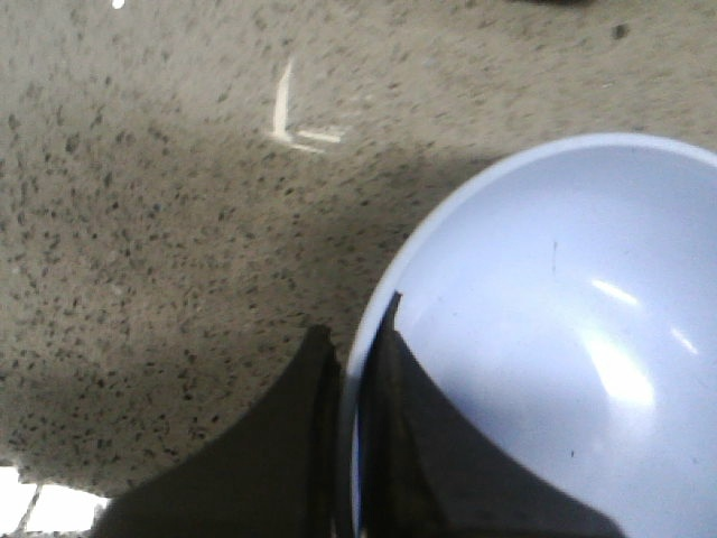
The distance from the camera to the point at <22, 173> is 5.9 inches.
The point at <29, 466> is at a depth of 5.5 inches.
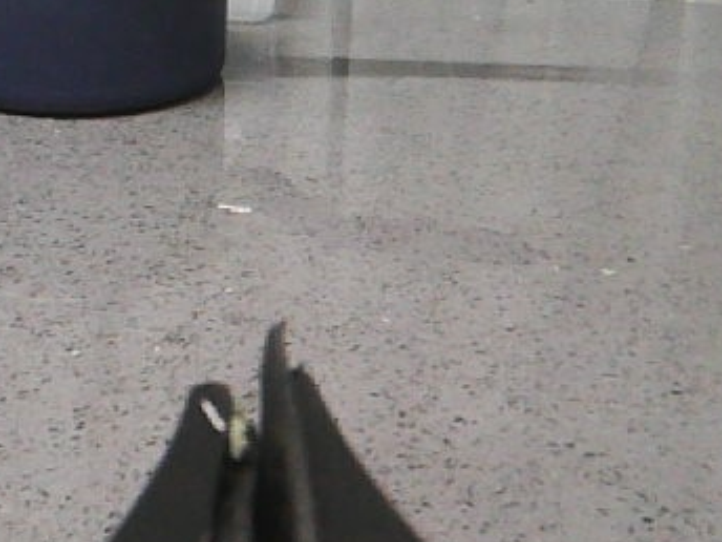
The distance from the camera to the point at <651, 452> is 10.7 inches.
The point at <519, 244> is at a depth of 14.7 inches.
